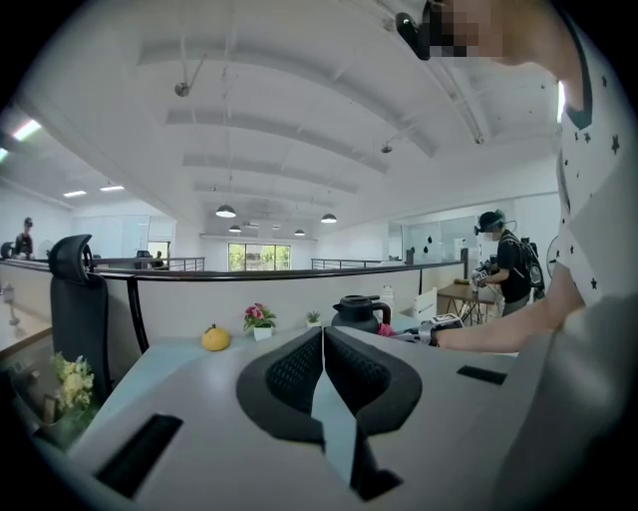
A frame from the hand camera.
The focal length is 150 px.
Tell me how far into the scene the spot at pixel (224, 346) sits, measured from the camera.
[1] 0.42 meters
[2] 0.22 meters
[1]
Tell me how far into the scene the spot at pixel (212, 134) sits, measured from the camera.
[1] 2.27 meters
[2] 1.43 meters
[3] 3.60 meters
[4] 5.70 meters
[1]
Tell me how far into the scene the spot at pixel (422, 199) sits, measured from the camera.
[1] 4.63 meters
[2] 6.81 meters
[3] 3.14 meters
[3]
